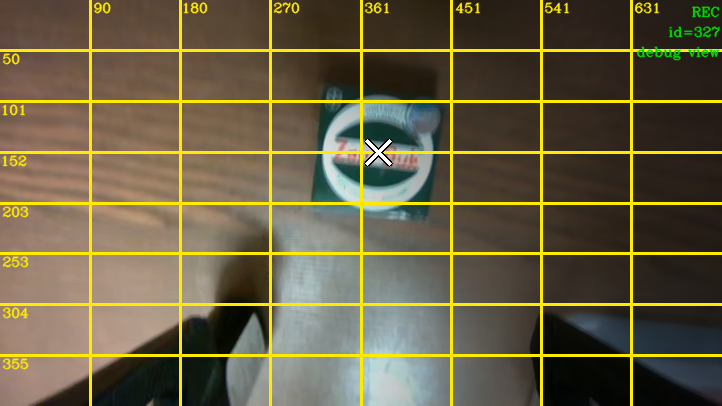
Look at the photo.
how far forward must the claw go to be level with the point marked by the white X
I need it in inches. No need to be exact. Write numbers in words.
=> four inches
